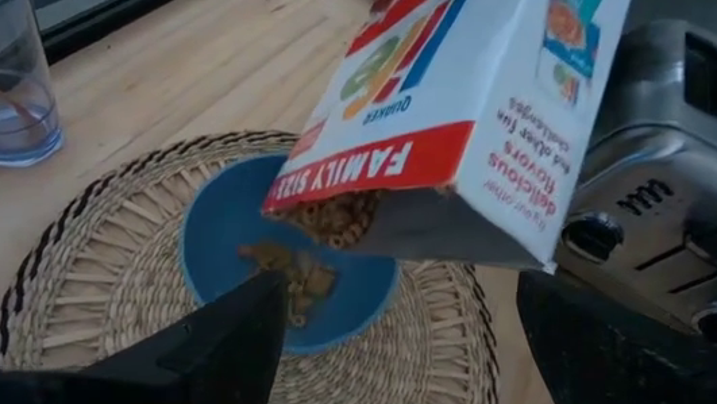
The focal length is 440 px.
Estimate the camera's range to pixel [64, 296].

30.6 cm

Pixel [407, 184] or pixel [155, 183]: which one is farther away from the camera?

pixel [155, 183]

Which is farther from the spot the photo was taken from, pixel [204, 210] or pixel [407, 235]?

pixel [204, 210]

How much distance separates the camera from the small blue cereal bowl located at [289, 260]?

34.6 cm

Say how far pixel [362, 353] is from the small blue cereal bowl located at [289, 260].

9.5 cm

